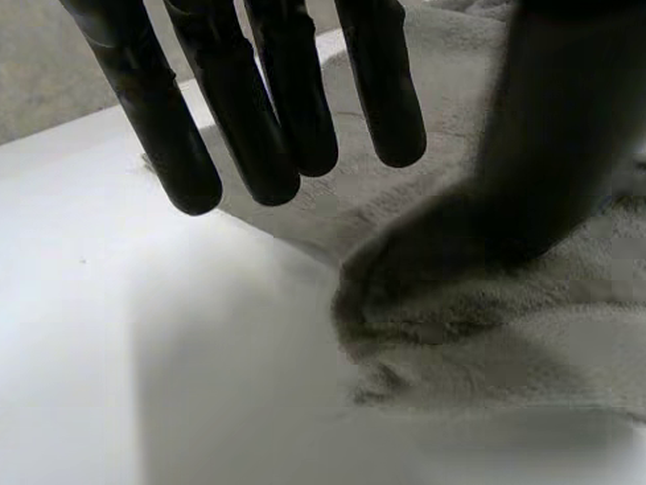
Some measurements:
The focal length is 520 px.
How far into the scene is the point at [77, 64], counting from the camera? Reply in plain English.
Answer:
The camera sees the point at [77, 64] at a depth of 56.4 cm.
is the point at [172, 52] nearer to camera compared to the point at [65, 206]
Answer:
No
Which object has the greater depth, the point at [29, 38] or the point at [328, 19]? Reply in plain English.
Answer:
Of the point at [29, 38] and the point at [328, 19], the camera is farther from the point at [328, 19].
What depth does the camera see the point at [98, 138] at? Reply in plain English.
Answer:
The estimated depth of the point at [98, 138] from the camera is 49.3 cm.
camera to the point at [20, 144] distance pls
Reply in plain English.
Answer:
The picture puts the point at [20, 144] at a depth of 54.8 cm.
